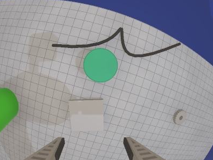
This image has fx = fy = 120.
[request] Need depth of the gear near <181, 118> from the camera. (Unit: m)
[reply] 0.212 m
[request] What's the camera's distance to the point at <2, 65> (m)?
[reply] 0.172 m
[request] The tile near <86, 114> — depth (m)?
[reply] 0.190 m
